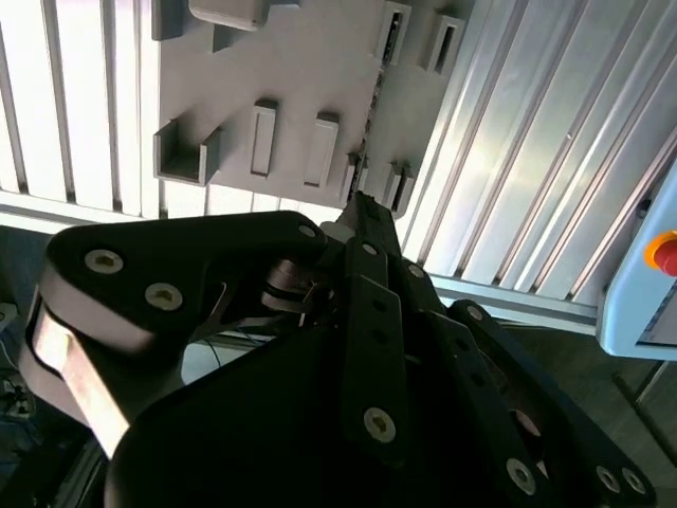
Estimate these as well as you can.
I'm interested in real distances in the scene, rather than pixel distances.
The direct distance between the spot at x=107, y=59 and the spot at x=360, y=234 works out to 0.277 meters.
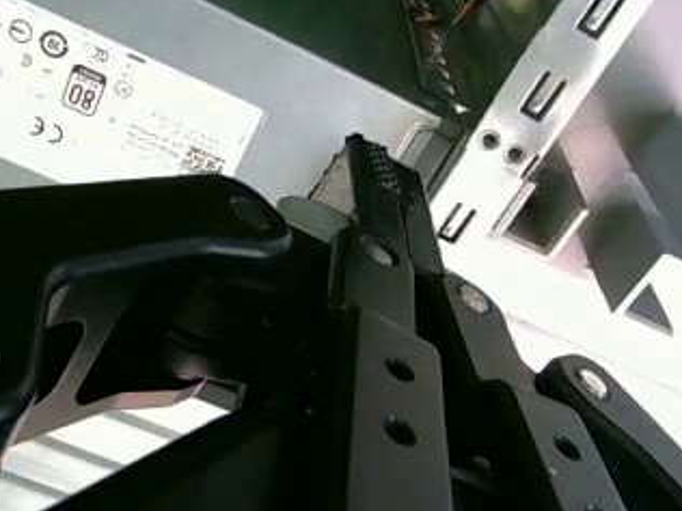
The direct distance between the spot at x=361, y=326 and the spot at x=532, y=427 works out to 0.022 meters.
